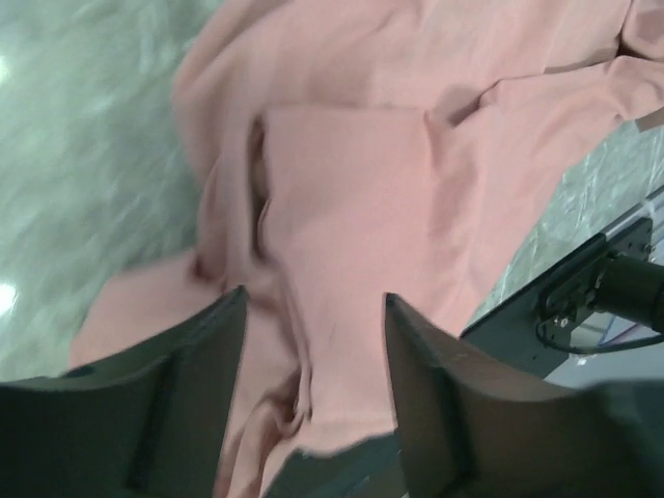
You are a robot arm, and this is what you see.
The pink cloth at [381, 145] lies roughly 135 mm from the fingertips.
